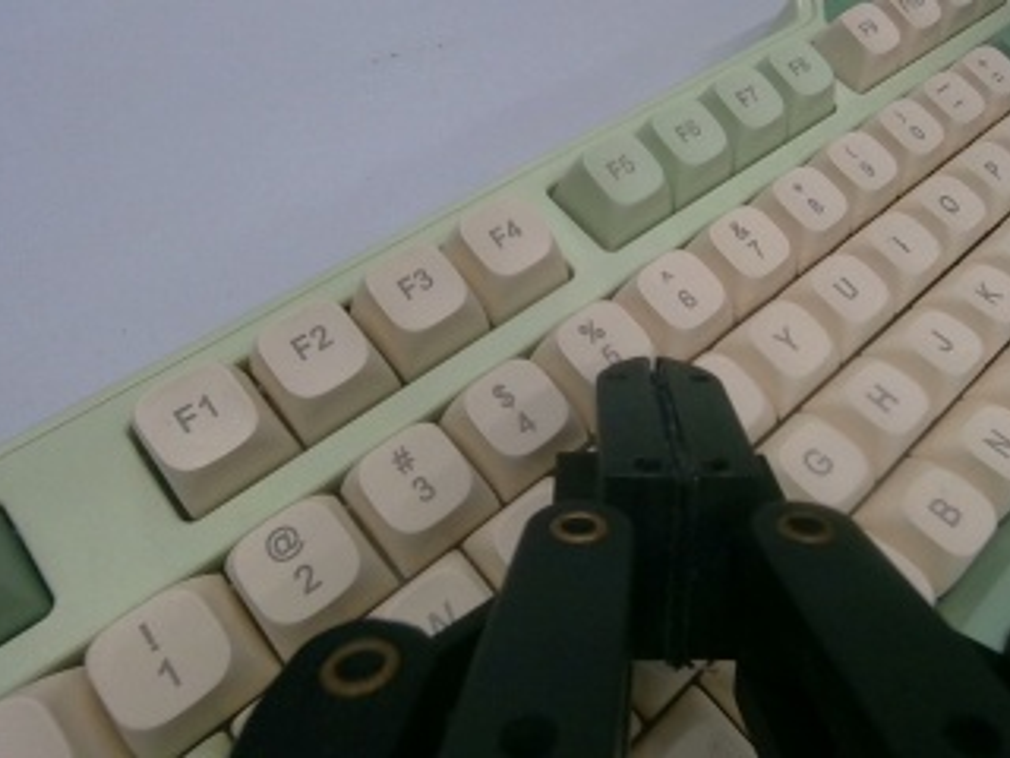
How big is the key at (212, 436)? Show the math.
Actual span ≈ 1.9 cm
Endpoints: (174, 378), (246, 486)
Span in the image = √((246 - 174)² + (486 - 378)²) = 130 px
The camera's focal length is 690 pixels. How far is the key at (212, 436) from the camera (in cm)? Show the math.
Distance from the camera = focal length × actual span / span in the image = 690 × 1.9 / 130 = 10.1 cm
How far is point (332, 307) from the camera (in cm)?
10.9
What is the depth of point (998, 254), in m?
0.14
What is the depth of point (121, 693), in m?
0.08
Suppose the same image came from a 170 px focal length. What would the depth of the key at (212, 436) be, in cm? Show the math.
Distance from the camera = focal length × actual span / span in the image = 170 × 1.9 / 130 = 2.5 cm
